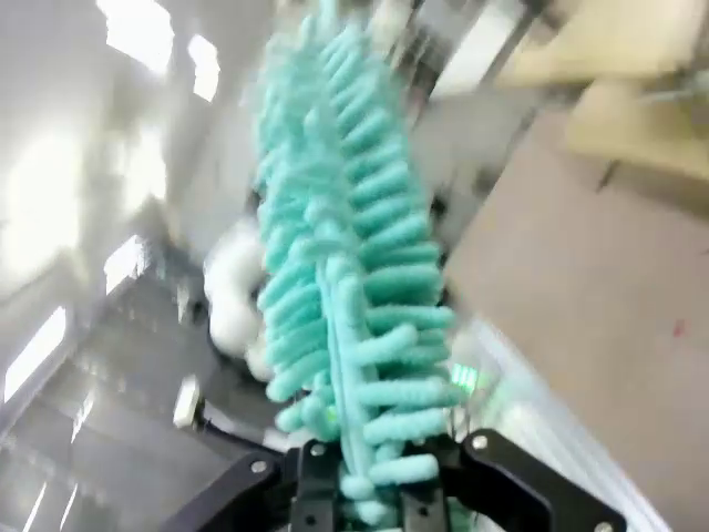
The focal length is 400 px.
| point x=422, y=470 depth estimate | 9 centimeters |
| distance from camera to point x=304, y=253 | 13 centimeters |
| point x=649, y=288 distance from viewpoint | 57 centimeters |
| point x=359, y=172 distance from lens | 14 centimeters |
